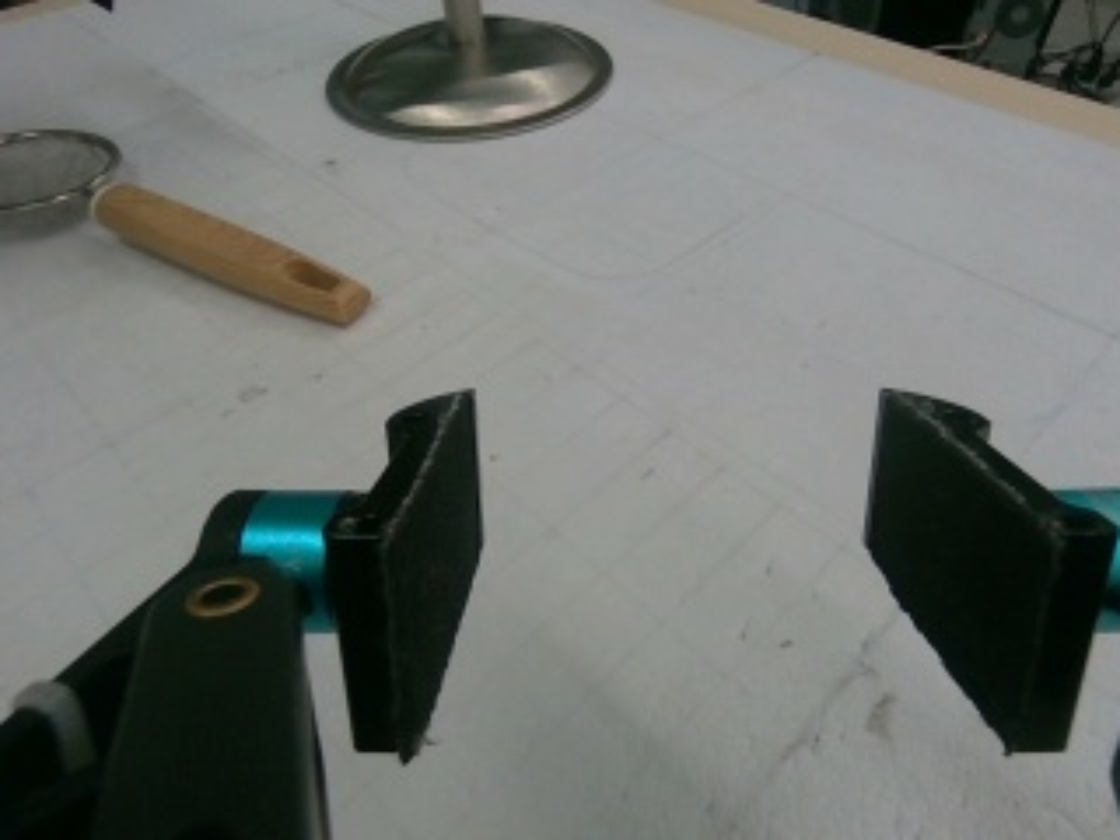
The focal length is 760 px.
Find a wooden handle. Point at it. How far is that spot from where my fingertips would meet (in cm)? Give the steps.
Where the fingertips would meet: at (657, 463), depth ≈ 11.2 cm
Wooden handle: at (169, 229), depth ≈ 27.5 cm
Forward = object depth − fingertip depth = 27.5 − 11.2 = 16.3 cm
Right of the fingertips ≈ -16.4 cm
Down from the fingertips ≈ -7.6 cm
Distance = √(forward² + right² + down²) = √(16.3² + (-16.4)² + (-7.6)²) = 24.3 cm
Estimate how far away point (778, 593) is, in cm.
18.6
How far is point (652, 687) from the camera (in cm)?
17.1
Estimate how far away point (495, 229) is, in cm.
30.0
